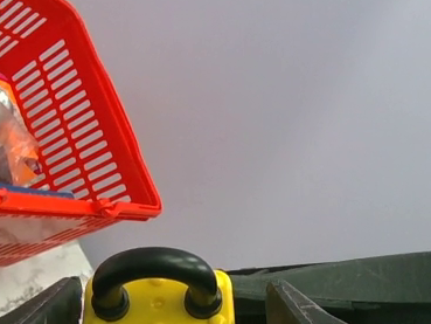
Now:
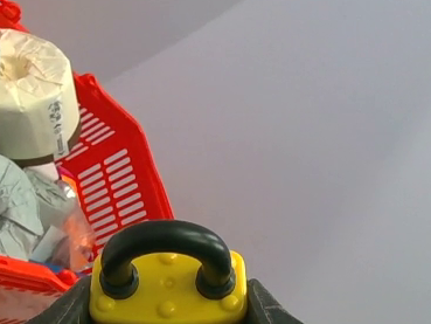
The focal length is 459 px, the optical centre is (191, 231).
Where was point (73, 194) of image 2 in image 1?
[5, 98]
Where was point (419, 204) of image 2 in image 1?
[397, 78]
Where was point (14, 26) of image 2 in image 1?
out of view
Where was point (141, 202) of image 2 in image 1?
[88, 102]
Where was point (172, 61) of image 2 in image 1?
out of view
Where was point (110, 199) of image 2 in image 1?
[52, 101]
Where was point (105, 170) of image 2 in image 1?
[42, 67]
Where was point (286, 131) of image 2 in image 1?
[247, 5]
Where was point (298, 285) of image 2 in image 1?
[270, 180]
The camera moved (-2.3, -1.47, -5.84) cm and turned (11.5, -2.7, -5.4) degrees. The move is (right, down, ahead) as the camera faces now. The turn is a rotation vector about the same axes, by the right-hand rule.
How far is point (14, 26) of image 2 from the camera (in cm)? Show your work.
Match in image 1: out of view, so can't triangulate
Estimated depth: about 49.1 cm
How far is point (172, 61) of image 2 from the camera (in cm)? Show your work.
Match in image 1: out of view, so can't triangulate
Estimated depth: about 90.6 cm
